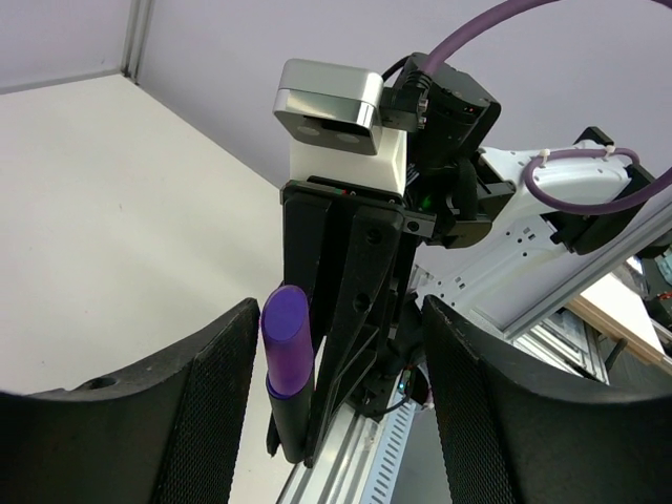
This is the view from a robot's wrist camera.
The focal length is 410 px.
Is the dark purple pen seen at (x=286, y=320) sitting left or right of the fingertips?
Looks like left.
